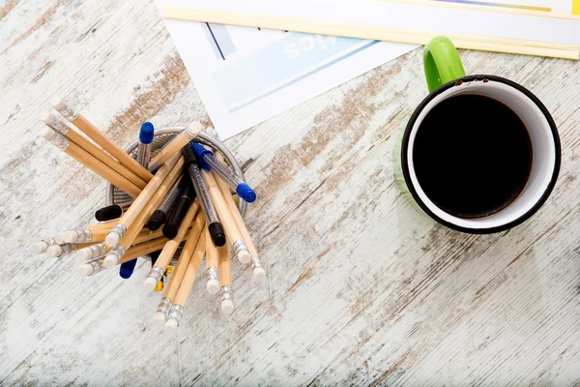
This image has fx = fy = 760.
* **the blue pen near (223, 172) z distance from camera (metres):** 0.449
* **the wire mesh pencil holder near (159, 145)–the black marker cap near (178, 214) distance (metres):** 0.056
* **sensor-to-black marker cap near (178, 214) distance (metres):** 0.440
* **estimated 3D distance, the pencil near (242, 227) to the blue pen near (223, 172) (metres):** 0.044
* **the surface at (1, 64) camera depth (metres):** 0.538
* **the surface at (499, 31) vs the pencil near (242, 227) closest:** pencil near (242, 227)
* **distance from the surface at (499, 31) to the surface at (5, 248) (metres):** 0.381
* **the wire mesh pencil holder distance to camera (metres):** 0.474
